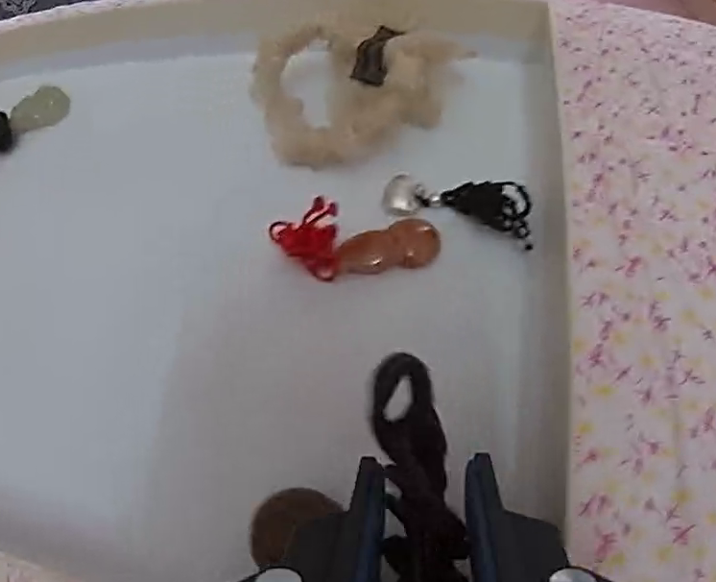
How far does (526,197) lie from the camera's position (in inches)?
6.97

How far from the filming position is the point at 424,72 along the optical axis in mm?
206

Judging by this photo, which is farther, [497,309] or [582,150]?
[582,150]

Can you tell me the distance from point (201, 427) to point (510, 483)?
0.086m

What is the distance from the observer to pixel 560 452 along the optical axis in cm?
14.1

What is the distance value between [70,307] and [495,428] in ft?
0.482

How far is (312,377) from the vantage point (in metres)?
0.166

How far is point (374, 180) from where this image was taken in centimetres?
20.8

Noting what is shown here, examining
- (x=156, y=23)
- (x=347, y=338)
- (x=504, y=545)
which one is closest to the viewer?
(x=504, y=545)

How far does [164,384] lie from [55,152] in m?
0.146

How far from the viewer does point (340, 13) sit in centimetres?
22.9

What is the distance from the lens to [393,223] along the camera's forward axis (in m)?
0.187

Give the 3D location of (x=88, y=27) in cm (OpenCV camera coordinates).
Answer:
(-14.6, -14.0, 27.0)

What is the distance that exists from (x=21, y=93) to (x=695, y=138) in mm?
344

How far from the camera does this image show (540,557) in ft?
0.274

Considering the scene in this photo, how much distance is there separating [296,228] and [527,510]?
0.107 meters

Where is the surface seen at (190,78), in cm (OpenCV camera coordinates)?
(-8.2, -10.1, 26.3)

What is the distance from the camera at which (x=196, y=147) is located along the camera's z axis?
0.231m

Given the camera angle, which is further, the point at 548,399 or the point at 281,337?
the point at 281,337

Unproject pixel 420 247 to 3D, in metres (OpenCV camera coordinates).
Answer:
(0.019, -0.014, 0.183)

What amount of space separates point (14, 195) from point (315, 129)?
14.1 centimetres

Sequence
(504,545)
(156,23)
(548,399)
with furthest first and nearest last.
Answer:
(156,23) > (548,399) > (504,545)

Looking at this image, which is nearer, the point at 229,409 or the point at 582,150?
the point at 229,409
